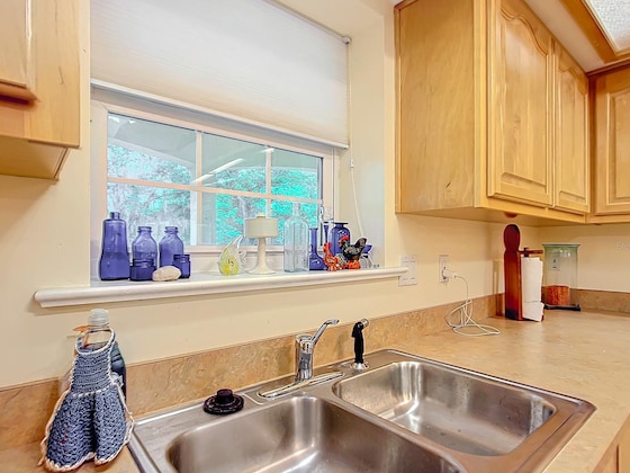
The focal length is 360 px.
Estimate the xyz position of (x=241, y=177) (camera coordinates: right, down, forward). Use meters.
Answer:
(-0.27, -0.21, 1.26)

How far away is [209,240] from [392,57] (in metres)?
1.01

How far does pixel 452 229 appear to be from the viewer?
169 cm

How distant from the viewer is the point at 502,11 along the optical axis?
1.29 metres

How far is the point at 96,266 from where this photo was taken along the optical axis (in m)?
0.92

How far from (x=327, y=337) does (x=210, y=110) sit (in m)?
0.81

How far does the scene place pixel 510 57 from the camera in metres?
1.33

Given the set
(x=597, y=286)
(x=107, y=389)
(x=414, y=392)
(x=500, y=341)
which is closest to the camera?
(x=107, y=389)

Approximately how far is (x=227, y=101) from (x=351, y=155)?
57 centimetres

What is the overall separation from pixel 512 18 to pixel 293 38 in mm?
796

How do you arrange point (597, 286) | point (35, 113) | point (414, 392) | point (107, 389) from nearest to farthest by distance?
point (35, 113) → point (107, 389) → point (414, 392) → point (597, 286)

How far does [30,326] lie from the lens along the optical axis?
0.65 metres

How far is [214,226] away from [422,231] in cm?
87

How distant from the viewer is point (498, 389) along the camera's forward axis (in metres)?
0.99

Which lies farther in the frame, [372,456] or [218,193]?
[218,193]

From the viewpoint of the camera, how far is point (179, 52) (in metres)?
1.07

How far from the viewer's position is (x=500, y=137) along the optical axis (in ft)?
4.14

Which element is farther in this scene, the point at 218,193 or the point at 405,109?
the point at 405,109

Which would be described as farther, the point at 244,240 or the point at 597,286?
the point at 597,286

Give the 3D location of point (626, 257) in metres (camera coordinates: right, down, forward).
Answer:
(1.76, 0.12, 2.10)

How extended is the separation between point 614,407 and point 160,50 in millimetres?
1486

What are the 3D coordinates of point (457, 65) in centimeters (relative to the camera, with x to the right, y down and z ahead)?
(49, -59, 127)

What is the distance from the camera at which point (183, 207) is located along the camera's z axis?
112cm
